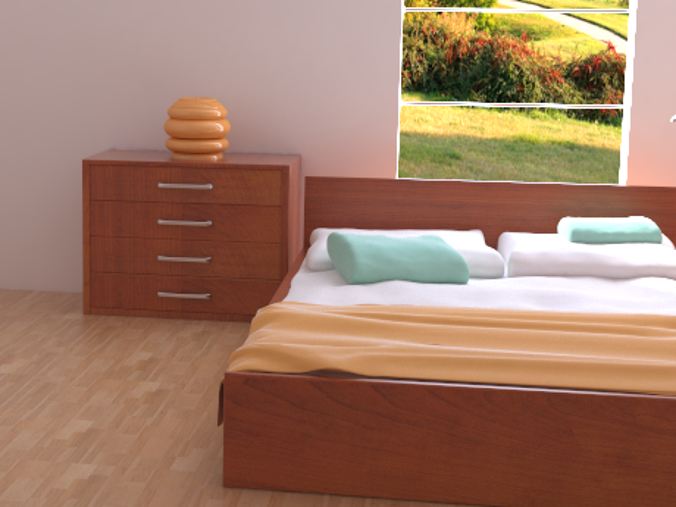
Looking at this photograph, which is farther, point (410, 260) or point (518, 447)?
point (410, 260)

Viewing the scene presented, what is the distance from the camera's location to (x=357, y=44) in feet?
17.2

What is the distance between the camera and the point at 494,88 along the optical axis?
24.0ft

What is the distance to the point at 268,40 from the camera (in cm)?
528

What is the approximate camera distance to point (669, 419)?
316cm

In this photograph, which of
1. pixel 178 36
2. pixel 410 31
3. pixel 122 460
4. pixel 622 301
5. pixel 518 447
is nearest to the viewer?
pixel 518 447

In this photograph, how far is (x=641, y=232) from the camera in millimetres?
4703

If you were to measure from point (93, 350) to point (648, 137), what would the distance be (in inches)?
91.3

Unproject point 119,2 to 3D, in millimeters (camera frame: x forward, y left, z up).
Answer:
(5298, 898, 1038)

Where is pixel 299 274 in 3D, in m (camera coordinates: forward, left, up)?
(4.49, 0.14, -0.07)

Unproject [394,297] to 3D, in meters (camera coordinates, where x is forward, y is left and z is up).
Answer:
(4.11, -0.17, -0.14)

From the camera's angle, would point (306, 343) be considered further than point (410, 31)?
No

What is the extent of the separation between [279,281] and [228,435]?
1.81 m

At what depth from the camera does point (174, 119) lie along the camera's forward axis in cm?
507

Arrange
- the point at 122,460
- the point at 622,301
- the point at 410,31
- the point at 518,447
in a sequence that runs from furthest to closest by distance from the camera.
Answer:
the point at 410,31 → the point at 622,301 → the point at 122,460 → the point at 518,447

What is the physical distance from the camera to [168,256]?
505 centimetres

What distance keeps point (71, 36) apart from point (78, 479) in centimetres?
258

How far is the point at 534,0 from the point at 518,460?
448 cm

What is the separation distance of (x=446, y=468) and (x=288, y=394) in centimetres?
42

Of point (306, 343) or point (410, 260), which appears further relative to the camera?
point (410, 260)

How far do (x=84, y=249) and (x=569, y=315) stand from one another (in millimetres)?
2097

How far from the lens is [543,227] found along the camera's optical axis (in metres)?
5.08

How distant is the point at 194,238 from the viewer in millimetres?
5028
